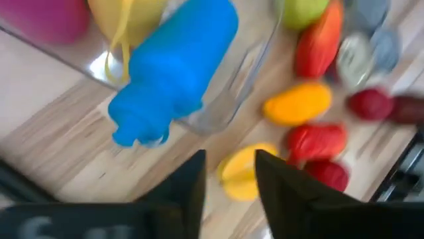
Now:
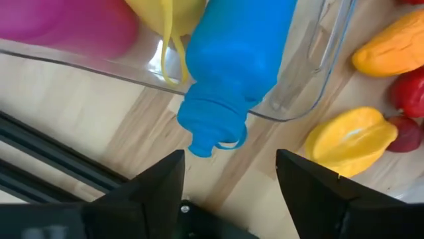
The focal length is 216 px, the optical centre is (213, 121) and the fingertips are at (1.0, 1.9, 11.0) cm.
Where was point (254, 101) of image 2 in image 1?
[181, 111]
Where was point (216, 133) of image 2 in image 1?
[142, 126]
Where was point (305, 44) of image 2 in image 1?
[228, 85]
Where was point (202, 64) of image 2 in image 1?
[144, 65]
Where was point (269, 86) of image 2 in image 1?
[195, 104]
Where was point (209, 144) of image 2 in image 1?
[133, 135]
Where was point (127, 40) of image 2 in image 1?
[74, 33]
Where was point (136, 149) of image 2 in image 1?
[48, 143]
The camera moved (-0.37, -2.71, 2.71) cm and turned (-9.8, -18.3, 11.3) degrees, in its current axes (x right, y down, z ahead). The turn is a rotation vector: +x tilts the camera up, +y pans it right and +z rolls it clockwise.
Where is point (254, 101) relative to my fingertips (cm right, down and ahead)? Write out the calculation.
Same point in image 1: (181, 111)
Lens distortion: small
Corrected for the turn = (181, 111) rotated by (9.8, 18.3, -11.3) degrees = (245, 73)
Parallax in y = 73 - 101 = -28 px
Pixels from centre = 73 - 121 = -48 px
Depth = (focal length * move down - pixels from centre * move ahead) / parallax = (216 * (-2.71) - (-48) * 2.71) / (-28) = (-585.36 - (-130.08)) / (-28) = -455.28 / (-28) = 16.3 cm
Right of the camera = (x - centre x) * depth / focal length = (254 - 213) * 16.3 / 216 = 3.1 cm
Down from the camera = (y - centre y) * depth / focal length = (101 - 121) * 16.3 / 216 = -1.5 cm
From the fingertips = (right, down, depth) - fingertips = (3.1, -1.5, 16.3) - (1.0, 1.9, 11.0) = (2.1, -3.4, 5.3) cm
Between the fingers? no
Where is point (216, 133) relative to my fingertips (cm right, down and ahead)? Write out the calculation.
Same point in image 1: (142, 126)
Lens distortion: small
Corrected for the turn = (142, 126) rotated by (9.8, 18.3, -11.3) degrees = (212, 96)
Parallax in y = 96 - 133 = -37 px
Pixels from centre = 96 - 121 = -25 px
Depth = (focal length * move down - pixels from centre * move ahead) / parallax = (216 * (-2.71) - (-25) * 2.71) / (-37) = (-585.36 - (-67.75)) / (-37) = -517.61 / (-37) = 14.0 cm
Right of the camera = (x - centre x) * depth / focal length = (216 - 213) * 14.0 / 216 = 0.2 cm
Down from the camera = (y - centre y) * depth / focal length = (133 - 121) * 14.0 / 216 = 0.8 cm
From the fingertips = (right, down, depth) - fingertips = (0.2, 0.8, 14.0) - (1.0, 1.9, 11.0) = (-0.8, -1.1, 3.0) cm
Between the fingers? no
